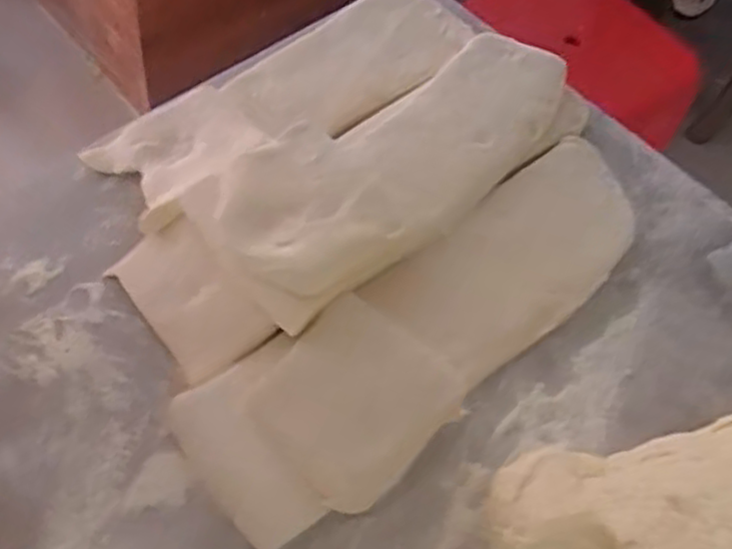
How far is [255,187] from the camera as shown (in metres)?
0.487

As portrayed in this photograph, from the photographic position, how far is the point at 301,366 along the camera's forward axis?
0.471 metres

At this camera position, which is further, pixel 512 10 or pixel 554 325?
pixel 512 10

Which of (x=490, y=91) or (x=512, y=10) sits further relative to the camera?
(x=512, y=10)

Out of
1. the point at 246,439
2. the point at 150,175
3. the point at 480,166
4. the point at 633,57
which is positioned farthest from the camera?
the point at 633,57

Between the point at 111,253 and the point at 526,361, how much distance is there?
31.3 centimetres

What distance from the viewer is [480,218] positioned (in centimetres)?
58.4

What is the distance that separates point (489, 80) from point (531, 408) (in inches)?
11.20

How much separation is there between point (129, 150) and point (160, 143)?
0.084ft

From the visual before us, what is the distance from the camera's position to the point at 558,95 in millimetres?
659

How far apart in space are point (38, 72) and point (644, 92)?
4.498ft

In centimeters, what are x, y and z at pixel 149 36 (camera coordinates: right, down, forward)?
(-43.9, -48.5, 143.2)

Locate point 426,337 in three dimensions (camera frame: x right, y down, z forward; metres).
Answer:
(0.039, 0.042, 0.509)

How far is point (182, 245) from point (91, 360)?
101 millimetres

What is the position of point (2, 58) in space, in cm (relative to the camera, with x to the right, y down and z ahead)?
(-91.0, -54.3, 172.1)

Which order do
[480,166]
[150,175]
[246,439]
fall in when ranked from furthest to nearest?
[480,166] → [150,175] → [246,439]

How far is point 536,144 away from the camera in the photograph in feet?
2.065

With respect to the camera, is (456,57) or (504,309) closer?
(504,309)

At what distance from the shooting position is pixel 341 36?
0.680 meters

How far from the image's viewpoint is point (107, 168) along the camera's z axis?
560 mm

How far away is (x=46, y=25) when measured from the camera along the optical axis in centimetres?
164.2

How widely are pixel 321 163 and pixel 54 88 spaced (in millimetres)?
1483

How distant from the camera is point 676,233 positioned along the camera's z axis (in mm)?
622
